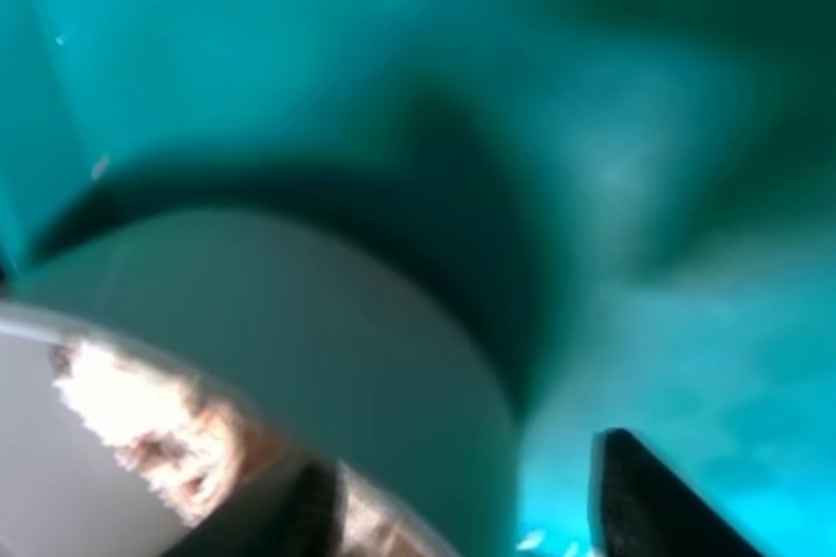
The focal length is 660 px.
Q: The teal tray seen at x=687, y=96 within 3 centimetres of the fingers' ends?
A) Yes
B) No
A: B)
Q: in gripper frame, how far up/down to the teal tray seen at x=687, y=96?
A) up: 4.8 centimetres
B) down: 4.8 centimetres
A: A)
